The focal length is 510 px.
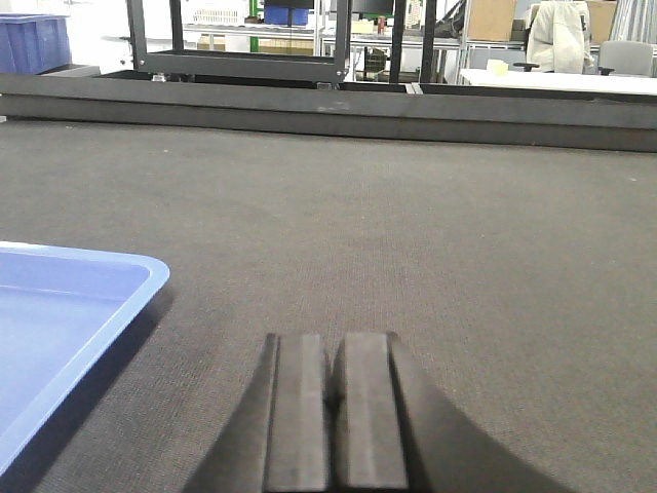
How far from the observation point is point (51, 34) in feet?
4.88

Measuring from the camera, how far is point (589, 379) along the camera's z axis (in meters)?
0.34

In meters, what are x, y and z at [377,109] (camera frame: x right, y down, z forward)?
(0.085, -0.208, 0.875)

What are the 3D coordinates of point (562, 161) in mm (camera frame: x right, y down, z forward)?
(376, -109, 821)

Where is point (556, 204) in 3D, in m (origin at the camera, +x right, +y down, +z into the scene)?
(0.288, -0.031, 0.642)

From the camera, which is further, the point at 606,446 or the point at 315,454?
the point at 606,446

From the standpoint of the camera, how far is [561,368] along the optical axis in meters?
0.35

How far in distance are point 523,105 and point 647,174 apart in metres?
0.21

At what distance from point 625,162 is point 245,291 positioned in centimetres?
69.2

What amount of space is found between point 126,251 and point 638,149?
823 millimetres

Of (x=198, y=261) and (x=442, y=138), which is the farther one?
(x=442, y=138)

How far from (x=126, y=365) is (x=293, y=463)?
0.29m

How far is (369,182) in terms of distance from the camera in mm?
701

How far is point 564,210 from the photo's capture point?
2.048 feet

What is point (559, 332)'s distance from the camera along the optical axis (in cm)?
38.6

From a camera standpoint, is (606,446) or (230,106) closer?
(606,446)

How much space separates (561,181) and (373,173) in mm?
267

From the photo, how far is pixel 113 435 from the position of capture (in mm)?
281

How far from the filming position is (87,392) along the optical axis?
310mm

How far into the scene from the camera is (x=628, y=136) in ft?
2.81

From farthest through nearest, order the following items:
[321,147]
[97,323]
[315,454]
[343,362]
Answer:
[321,147] > [97,323] > [343,362] > [315,454]

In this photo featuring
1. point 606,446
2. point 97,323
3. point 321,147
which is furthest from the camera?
point 321,147

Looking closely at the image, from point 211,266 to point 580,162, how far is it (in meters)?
0.64
